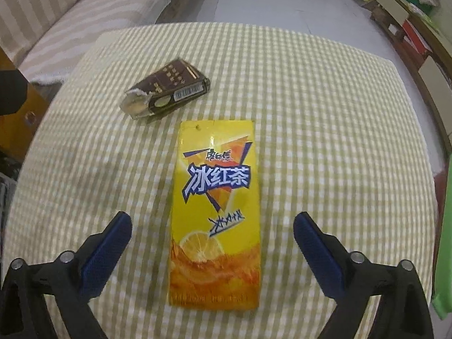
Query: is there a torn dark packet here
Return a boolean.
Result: true
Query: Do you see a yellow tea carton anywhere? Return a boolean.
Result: true
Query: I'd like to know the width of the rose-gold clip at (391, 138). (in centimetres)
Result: No rose-gold clip in view, so I can't say.
